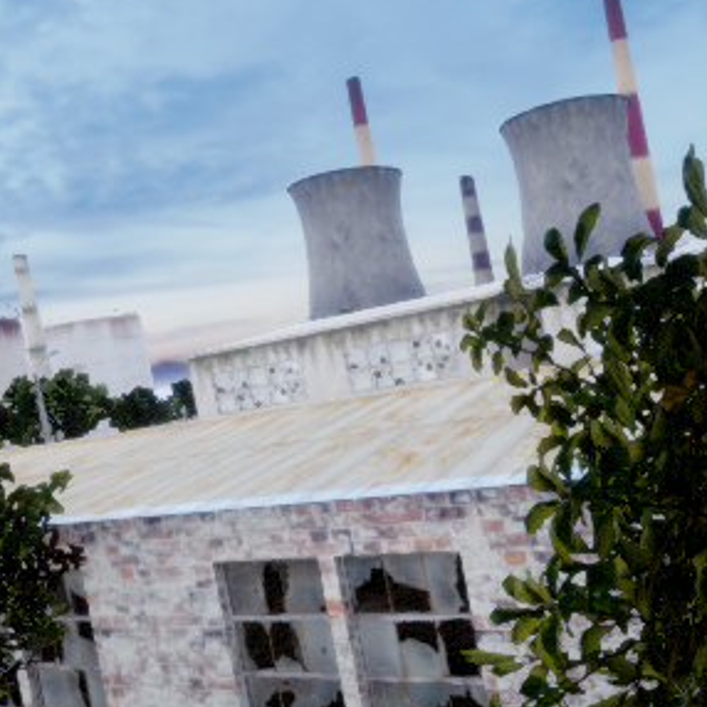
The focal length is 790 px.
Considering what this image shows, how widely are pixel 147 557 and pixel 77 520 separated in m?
1.22

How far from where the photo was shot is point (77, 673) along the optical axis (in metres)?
17.4

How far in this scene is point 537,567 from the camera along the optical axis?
826 centimetres

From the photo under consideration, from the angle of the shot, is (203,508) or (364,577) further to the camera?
(364,577)

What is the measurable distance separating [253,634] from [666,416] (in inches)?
789

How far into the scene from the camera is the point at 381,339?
35.0 metres

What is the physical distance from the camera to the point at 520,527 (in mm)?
8320

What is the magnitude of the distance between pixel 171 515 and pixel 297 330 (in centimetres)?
2914

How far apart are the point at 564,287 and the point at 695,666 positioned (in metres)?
29.8

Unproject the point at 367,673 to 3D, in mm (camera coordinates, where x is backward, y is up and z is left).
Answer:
(-9796, -3987, -211)

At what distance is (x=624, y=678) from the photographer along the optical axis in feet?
7.82

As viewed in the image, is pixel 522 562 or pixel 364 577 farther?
pixel 364 577

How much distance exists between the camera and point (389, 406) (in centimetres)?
1441

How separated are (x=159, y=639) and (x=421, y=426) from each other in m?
4.75

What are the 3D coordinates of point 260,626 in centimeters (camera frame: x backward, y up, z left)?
(-2048, -700, 224)

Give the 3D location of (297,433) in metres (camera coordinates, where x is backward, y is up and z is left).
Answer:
(-14.10, -1.45, 0.90)

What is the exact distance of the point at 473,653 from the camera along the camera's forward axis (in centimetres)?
258

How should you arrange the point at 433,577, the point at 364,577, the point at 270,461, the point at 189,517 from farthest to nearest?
1. the point at 364,577
2. the point at 433,577
3. the point at 270,461
4. the point at 189,517

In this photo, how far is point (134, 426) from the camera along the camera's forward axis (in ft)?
237

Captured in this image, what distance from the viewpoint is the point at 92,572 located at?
12090mm

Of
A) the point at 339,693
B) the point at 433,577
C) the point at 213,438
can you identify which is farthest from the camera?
the point at 433,577

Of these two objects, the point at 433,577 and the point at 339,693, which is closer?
the point at 339,693

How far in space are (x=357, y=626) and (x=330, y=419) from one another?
17.8 feet
